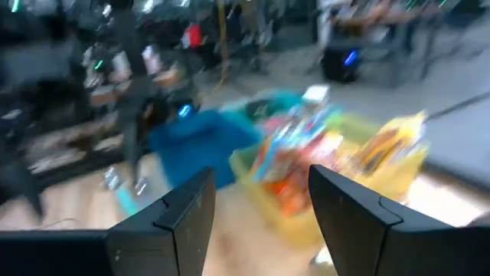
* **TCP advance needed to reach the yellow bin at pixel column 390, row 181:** 8 inches
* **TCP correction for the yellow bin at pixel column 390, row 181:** 8 inches to the right and 5 inches down
